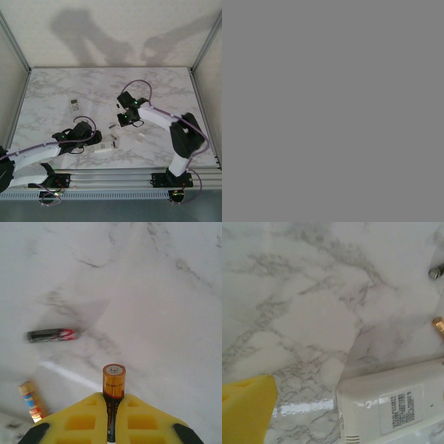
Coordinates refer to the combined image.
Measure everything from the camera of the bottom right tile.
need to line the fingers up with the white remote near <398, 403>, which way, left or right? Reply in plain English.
With respect to the fingers, the white remote near <398, 403> is located on the right.
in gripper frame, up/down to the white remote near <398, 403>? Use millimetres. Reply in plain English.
The up/down offset of the white remote near <398, 403> from the tool axis, in the gripper's frame, is 48 millimeters down.
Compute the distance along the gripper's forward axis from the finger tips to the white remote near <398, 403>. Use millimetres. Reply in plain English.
The axial distance from the jaws to the white remote near <398, 403> is 28 millimeters.
